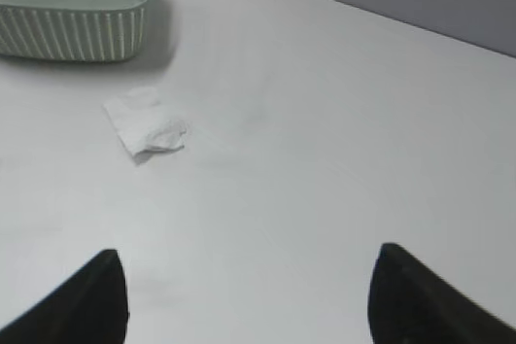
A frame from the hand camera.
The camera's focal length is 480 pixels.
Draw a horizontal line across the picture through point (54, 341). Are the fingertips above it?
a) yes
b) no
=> a)
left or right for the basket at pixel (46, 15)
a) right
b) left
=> b)
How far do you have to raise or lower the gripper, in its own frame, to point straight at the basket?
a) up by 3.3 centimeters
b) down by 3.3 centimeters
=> a)
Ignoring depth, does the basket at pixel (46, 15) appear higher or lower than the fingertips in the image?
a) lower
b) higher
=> b)
